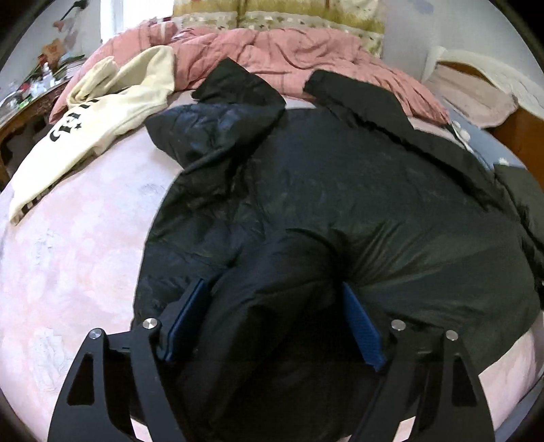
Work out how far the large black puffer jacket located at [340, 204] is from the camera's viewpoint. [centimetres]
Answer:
17.5 centimetres
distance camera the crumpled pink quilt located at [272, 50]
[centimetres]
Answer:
47.1 centimetres
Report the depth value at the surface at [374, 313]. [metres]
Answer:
0.075 metres
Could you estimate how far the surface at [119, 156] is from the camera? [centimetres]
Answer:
24.5 centimetres
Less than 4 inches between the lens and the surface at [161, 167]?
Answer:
No
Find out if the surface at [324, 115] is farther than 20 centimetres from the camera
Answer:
Yes
